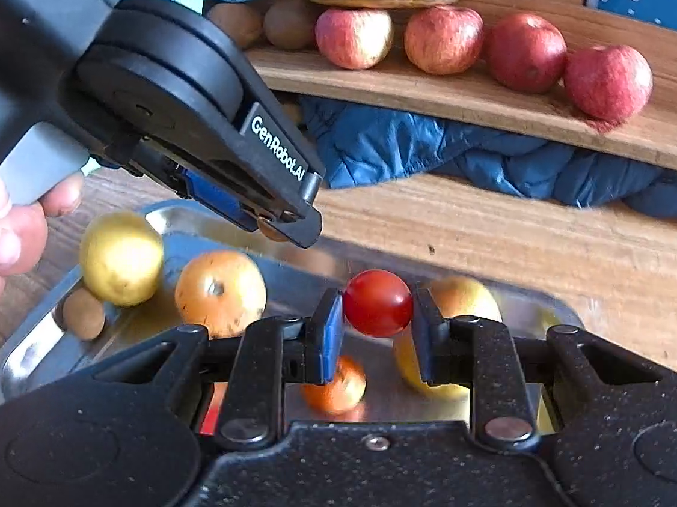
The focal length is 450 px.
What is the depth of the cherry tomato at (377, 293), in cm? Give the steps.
Actual size ~ 2.2 cm
Endpoints: (377, 269), (377, 337)
Size in pixels = 337 - 269 = 68 px
Depth = focal length * actual size / size in pixels = 450 * 2.2 / 68 = 14.6 cm
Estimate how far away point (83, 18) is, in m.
0.080
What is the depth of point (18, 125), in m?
0.092
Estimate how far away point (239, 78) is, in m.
0.102
